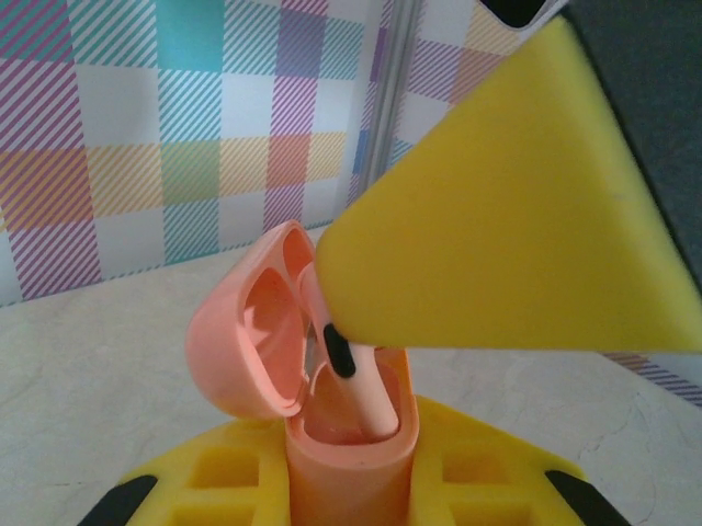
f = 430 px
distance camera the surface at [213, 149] It's roughly 0.607 meters from the lens.
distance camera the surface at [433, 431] It's roughly 0.070 meters from the lens.
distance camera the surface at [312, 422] It's roughly 0.066 meters from the lens.
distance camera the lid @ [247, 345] It's roughly 0.056 meters from the lens.
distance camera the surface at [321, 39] It's roughly 0.665 meters from the lens.
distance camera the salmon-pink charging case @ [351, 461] It's roughly 0.059 meters from the lens.
